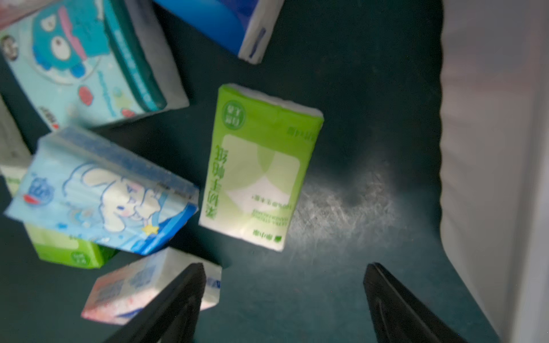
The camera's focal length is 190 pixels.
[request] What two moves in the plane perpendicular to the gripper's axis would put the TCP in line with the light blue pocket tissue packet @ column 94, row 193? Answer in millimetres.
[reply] left by 102, up by 32
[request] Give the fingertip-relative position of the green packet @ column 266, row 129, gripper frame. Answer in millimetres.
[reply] left by 10, up by 63, forward by 28
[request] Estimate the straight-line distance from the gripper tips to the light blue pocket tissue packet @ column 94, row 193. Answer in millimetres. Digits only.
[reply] 109
